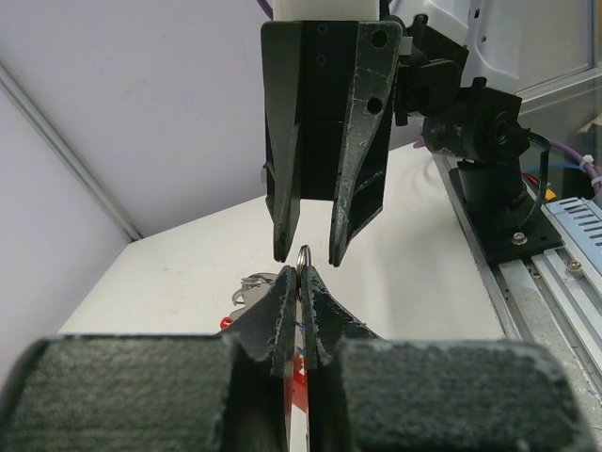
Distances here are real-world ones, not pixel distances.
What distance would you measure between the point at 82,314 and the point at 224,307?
35.0 cm

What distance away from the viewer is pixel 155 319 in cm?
55.4

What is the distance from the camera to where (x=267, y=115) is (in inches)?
7.49

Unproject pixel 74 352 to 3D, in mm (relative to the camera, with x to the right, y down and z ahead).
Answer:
(-21, 11, 33)

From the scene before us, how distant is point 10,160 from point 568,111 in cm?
101.5

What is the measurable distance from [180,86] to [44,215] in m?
0.379

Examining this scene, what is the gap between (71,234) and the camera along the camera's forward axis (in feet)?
2.570

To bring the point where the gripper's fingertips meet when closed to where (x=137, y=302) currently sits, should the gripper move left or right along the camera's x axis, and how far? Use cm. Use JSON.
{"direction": "left", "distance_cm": 27.8}

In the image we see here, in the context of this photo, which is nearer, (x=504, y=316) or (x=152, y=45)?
(x=504, y=316)

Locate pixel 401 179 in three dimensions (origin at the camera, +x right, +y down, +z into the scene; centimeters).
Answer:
(15.6, -7.8, 57.5)

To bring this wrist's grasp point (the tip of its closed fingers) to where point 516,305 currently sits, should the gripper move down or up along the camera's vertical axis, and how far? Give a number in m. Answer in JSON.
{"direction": "down", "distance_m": 0.049}

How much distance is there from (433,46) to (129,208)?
80.6 centimetres

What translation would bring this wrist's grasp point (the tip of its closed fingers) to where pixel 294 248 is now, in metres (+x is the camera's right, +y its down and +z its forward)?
(-0.010, 0.009, 0.400)

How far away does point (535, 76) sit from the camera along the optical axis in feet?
2.054

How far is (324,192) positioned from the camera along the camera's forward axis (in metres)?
0.232

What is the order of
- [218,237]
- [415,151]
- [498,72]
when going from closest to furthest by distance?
[498,72] → [415,151] → [218,237]

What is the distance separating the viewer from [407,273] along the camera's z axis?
40.9 centimetres

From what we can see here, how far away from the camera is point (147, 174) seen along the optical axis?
2.736ft

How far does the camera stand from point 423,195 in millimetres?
515

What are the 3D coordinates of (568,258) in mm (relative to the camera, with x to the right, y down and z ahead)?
(248, 27, 339)

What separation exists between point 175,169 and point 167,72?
20.5 cm

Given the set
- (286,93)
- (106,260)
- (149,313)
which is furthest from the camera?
(106,260)

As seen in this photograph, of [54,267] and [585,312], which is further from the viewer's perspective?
[54,267]

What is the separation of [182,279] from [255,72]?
0.392m

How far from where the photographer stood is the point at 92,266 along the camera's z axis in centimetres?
80.4

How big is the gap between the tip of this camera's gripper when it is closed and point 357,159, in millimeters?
64

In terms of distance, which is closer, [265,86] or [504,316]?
[265,86]
